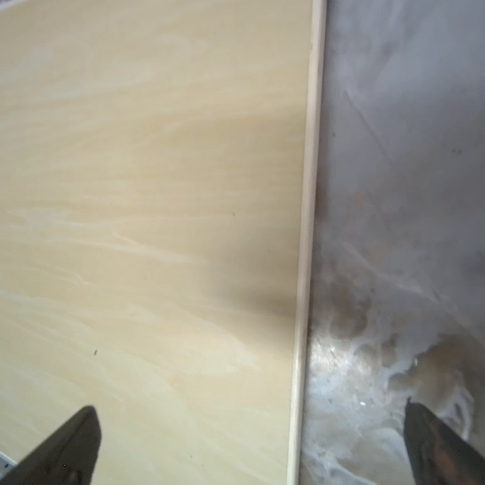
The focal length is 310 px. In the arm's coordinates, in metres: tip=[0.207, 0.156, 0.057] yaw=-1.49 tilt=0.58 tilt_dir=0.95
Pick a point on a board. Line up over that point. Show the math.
Board: pixel (86, 136)
Going straight down, the gripper lands at: (297, 364)
Gap right in the picture ≈ -0.122 m
Gap up in the picture ≈ 0.098 m
Picture right, in the arm's axes = (cos(yaw), sin(yaw)) = (cos(-1.49), sin(-1.49)) = (0.081, -0.997)
Picture up, in the arm's axes = (-sin(yaw), cos(yaw)) = (0.997, 0.081)
Move = gap right × picture right + gap up × picture up = -0.122 × (0.081, -0.997) + 0.098 × (0.997, 0.081) = (0.088, 0.130) m
Target = tip + move = (0.207, 0.156) + (0.088, 0.130) = (0.295, 0.286) m
Distance to move = √(0.088² + 0.130²) = 0.157 m
Lined up to begin with (within 0.02 m)? 0.157 ≥ 0.02, so no
